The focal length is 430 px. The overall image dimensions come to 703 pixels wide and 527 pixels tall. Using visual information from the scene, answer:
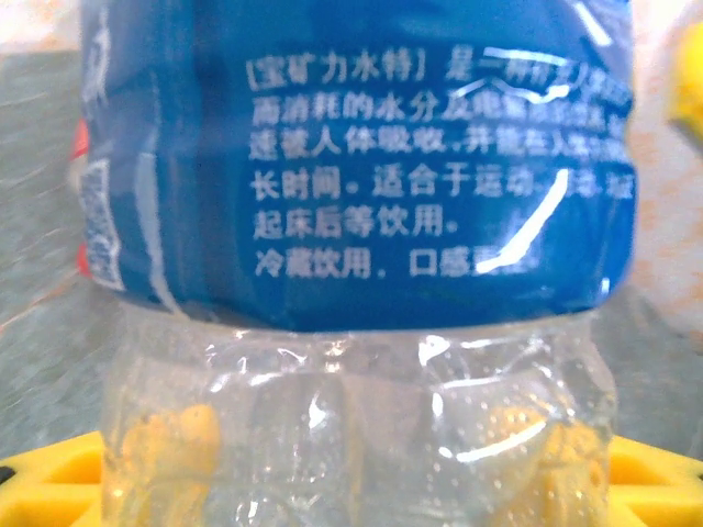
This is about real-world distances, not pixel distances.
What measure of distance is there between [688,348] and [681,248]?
0.139 m

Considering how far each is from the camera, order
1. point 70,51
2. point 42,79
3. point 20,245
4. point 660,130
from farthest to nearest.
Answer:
point 660,130 → point 70,51 → point 42,79 → point 20,245

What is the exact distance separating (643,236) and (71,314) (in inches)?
28.04

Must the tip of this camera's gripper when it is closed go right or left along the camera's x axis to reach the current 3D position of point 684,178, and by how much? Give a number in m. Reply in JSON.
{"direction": "right", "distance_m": 0.447}

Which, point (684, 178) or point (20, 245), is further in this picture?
point (684, 178)

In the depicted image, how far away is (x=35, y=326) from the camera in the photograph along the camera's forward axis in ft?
0.948

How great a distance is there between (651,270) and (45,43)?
2.661 feet

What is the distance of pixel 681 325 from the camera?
633 mm

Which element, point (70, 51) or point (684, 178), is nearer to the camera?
point (70, 51)

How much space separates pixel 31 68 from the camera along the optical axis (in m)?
0.399

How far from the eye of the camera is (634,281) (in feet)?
2.156

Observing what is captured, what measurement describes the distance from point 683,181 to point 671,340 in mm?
211

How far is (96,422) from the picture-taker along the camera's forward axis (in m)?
0.273

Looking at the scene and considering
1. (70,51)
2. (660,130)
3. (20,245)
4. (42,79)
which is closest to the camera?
(20,245)

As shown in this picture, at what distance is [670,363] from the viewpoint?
52.8 centimetres

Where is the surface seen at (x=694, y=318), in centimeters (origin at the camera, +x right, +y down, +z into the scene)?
(50.4, 7.9, 61.8)

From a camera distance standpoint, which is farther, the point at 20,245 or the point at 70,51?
the point at 70,51

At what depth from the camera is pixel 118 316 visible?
0.313 metres

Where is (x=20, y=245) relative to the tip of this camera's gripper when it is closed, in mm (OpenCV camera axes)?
(-239, -49, 219)

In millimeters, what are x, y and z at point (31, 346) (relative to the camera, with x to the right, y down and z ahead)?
(-207, 54, 282)

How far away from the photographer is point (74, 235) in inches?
13.05

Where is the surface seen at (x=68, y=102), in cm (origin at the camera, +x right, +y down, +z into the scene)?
(-25.6, -14.9, 39.5)

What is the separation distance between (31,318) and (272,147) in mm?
279

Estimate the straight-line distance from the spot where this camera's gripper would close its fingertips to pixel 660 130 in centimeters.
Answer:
66.4

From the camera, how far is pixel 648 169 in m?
0.593

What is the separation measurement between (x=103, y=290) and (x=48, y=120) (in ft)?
0.583
